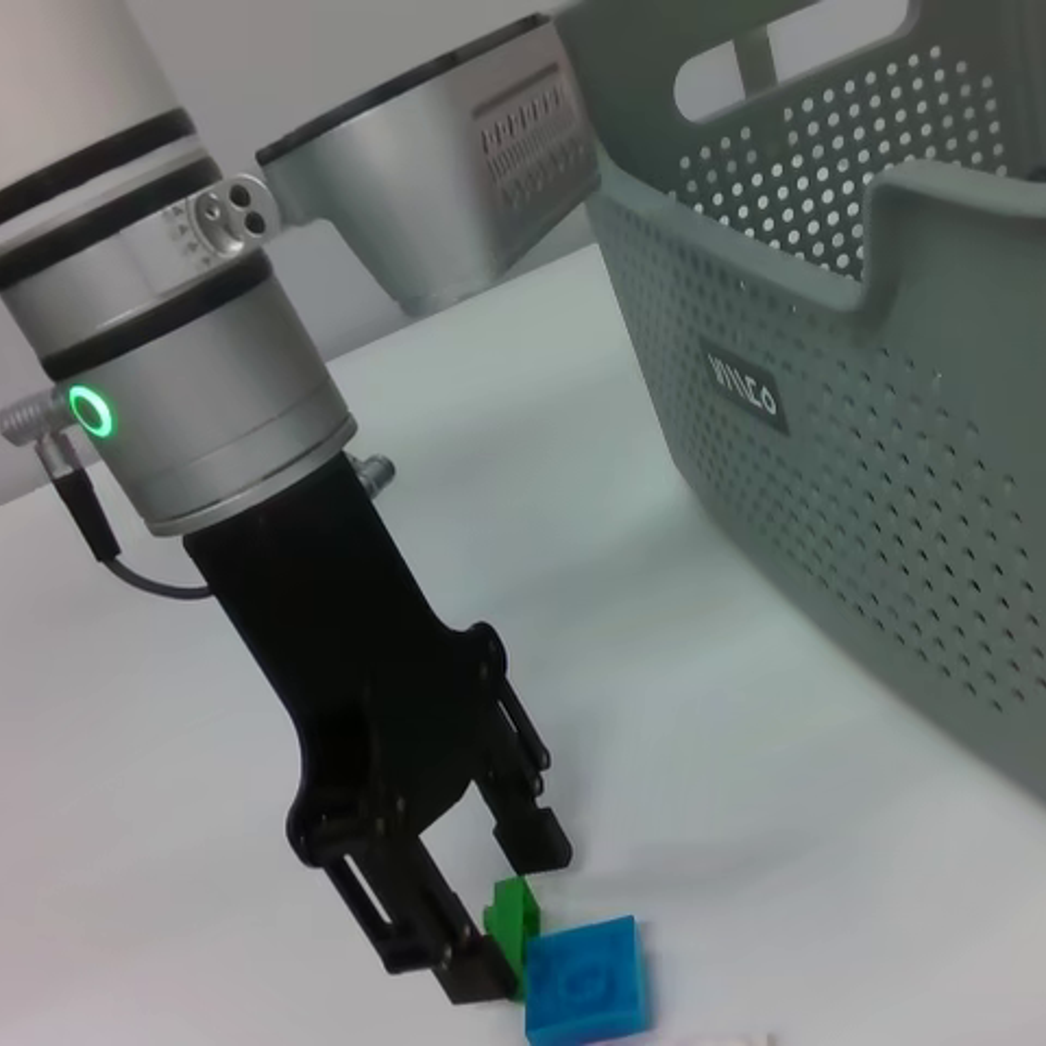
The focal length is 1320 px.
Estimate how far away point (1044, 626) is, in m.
0.312
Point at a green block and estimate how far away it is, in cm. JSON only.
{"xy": [513, 916], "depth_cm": 37.9}
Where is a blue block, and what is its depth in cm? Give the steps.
Location: (585, 975)
Edges: (528, 995), (646, 973)
Span in pixels = sqrt((646 - 528)^2 + (995 - 973)^2) = 120 px
Actual span: about 3.4 cm
Depth = focal length * actual span / span in pixels = 1320 * 3.4 / 120 = 37.4 cm
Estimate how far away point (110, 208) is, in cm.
27.4
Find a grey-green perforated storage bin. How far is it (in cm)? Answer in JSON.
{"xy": [972, 397], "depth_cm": 28.7}
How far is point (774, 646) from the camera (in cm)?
46.7
